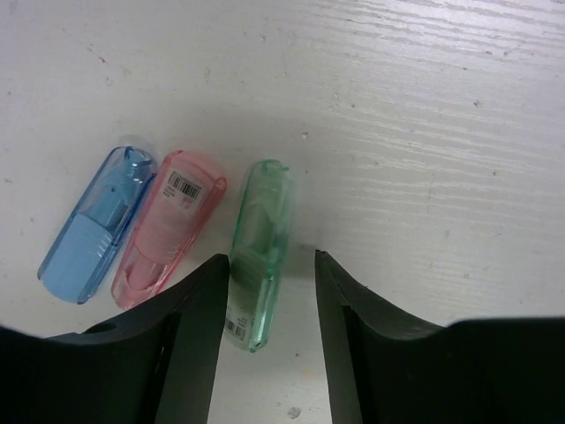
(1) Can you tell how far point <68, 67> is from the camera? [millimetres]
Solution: Around 140 mm.
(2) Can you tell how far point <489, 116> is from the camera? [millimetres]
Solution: Around 129 mm.
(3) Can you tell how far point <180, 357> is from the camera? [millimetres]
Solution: Around 76 mm.
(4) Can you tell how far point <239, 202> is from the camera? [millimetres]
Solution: Around 151 mm.
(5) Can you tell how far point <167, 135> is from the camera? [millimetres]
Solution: Around 145 mm.
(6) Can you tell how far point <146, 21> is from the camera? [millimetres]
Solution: Around 131 mm.
